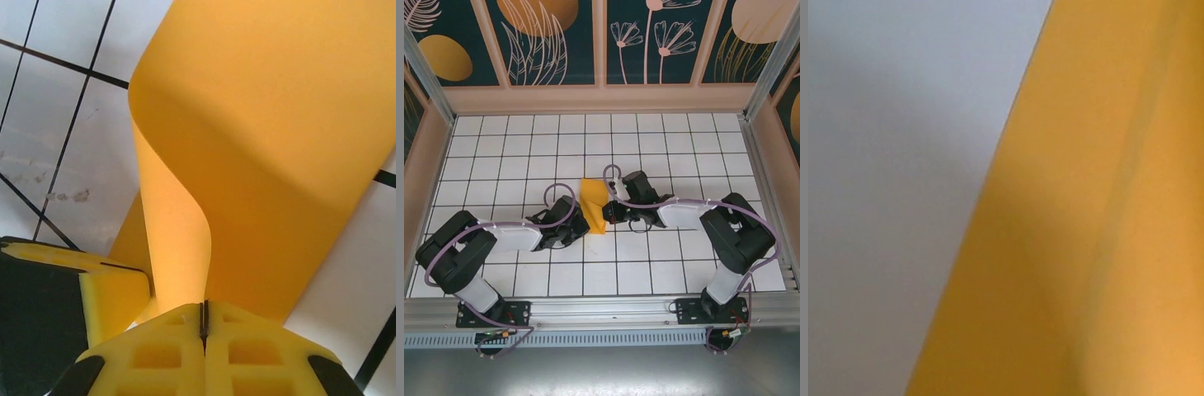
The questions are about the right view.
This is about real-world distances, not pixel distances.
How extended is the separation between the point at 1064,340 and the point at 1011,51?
0.042 metres

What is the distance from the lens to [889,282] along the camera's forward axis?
7.5cm

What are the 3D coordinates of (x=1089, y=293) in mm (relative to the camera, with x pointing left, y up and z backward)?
(-13, -15, -88)

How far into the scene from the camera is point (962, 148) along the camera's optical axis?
0.254 feet

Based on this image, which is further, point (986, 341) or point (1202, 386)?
point (1202, 386)

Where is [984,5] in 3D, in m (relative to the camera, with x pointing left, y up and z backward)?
(0.002, 0.024, -0.077)

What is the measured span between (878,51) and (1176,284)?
59mm

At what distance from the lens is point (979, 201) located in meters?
0.079

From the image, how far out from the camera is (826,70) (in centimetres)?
7.0

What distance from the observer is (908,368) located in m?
0.076

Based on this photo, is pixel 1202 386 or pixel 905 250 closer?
pixel 905 250

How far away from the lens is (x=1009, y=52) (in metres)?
0.079

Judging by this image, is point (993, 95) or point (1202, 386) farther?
point (1202, 386)

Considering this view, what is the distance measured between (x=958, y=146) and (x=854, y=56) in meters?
0.016

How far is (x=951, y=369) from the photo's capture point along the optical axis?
0.079 metres

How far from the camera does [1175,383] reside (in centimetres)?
9.8

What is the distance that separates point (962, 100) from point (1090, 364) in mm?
45

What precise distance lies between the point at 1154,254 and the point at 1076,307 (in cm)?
1.7

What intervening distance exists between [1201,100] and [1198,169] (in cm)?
1.1

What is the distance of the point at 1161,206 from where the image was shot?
9.3 centimetres

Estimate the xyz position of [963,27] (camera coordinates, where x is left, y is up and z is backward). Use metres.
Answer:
(0.005, 0.021, -0.076)
